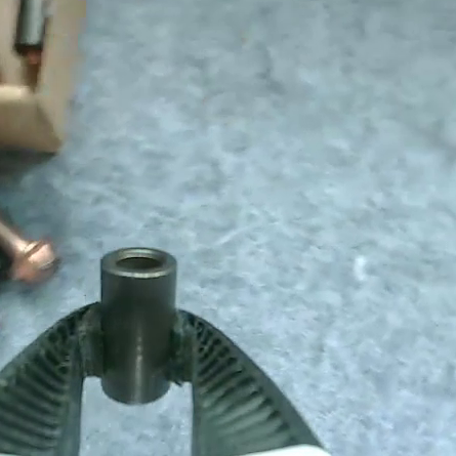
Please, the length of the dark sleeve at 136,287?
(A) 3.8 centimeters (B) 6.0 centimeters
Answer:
(A) 3.8 centimeters
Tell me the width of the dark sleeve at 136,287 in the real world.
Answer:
1.7 centimeters
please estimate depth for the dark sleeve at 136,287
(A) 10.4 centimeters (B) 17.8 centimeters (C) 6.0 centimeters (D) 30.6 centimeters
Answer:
(A) 10.4 centimeters
